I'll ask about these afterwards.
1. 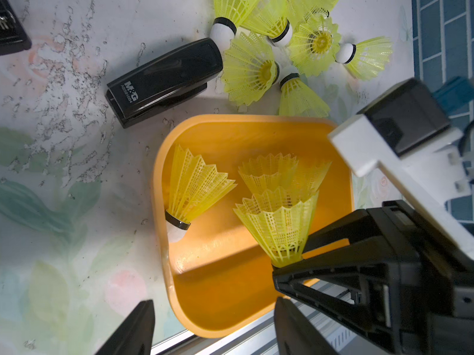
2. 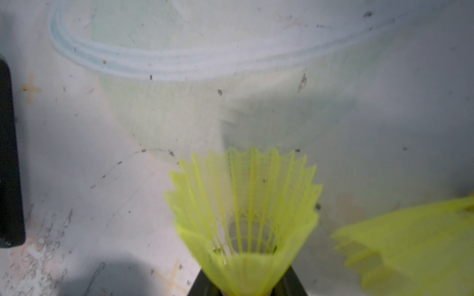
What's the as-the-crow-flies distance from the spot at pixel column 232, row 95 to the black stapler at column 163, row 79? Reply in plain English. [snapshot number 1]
About 10 centimetres.
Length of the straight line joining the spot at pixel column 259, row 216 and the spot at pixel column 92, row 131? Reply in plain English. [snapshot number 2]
I get 13 centimetres.
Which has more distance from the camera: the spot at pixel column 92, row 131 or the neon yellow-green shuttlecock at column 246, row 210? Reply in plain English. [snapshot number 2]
The spot at pixel column 92, row 131 is further.
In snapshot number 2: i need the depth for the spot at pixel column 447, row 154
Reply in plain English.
The spot at pixel column 447, row 154 sits about 8 centimetres away.
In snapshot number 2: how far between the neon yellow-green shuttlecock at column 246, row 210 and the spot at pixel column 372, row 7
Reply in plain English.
Approximately 12 centimetres.
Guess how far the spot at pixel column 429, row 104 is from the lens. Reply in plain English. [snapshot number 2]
I'd say 8 centimetres.
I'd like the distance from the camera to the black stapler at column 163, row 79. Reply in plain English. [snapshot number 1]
Roughly 16 centimetres.
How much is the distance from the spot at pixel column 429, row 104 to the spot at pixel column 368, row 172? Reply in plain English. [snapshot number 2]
4 centimetres
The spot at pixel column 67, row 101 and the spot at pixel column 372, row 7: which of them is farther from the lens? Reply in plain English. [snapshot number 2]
The spot at pixel column 67, row 101 is further away.
